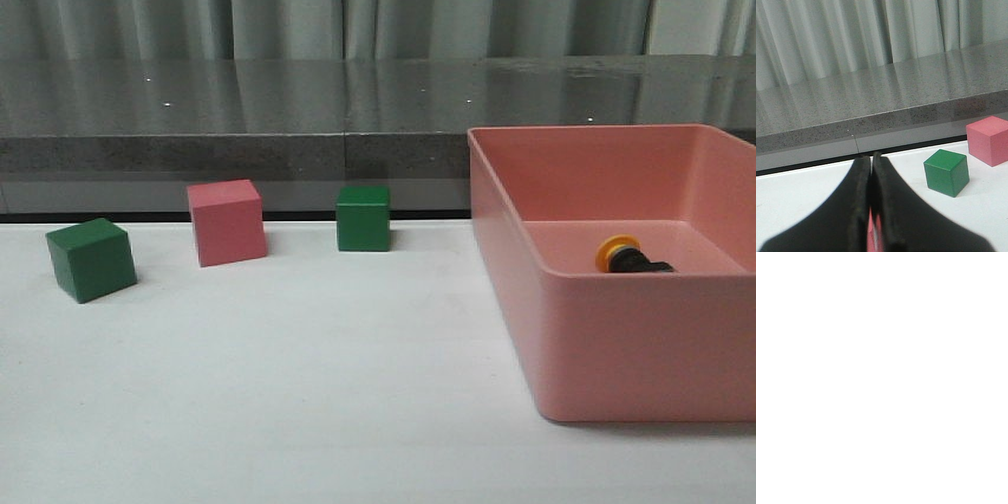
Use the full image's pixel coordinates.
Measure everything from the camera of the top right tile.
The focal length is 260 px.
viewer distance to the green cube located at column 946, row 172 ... 387 mm
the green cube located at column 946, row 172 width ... 74 mm
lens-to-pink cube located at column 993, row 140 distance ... 432 mm
